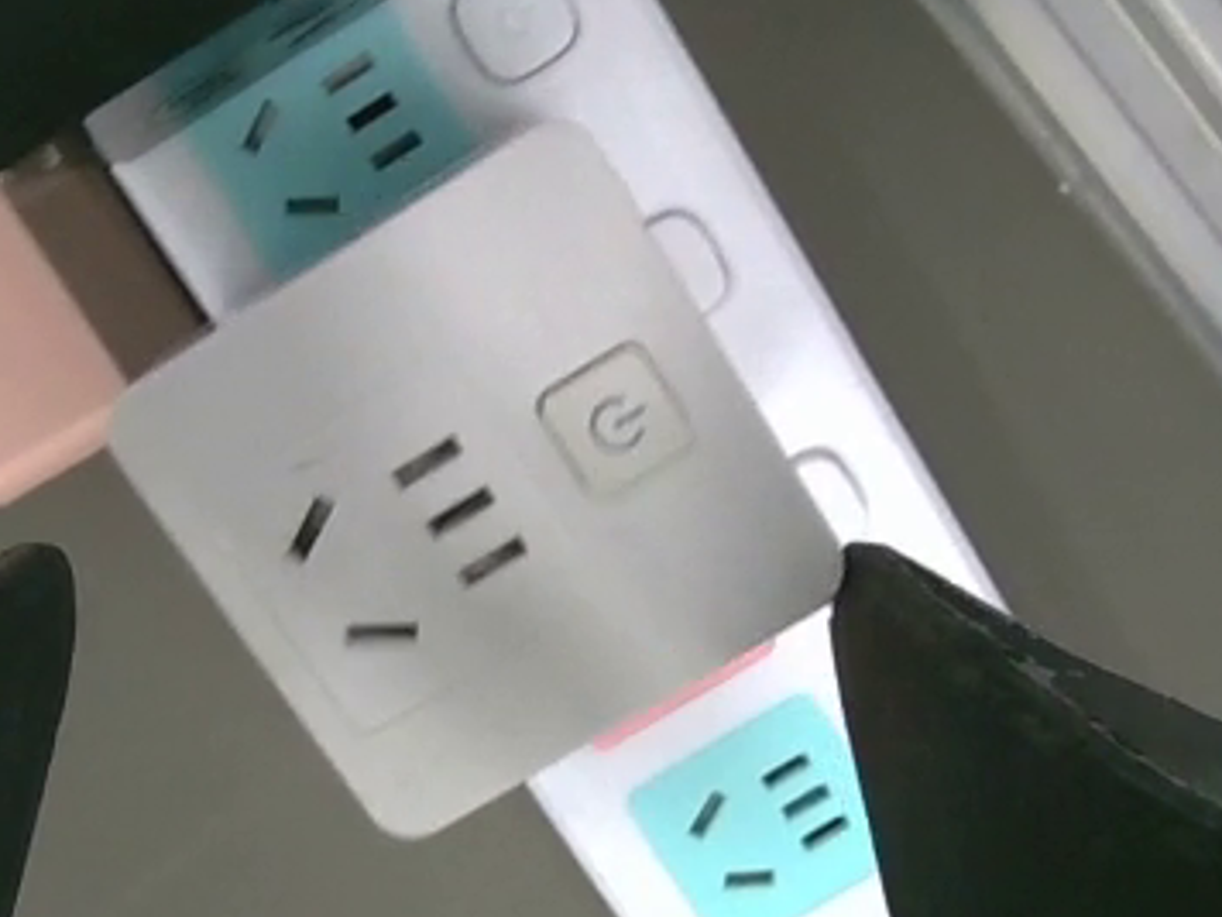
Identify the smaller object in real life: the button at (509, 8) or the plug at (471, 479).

the button

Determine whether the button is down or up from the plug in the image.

up

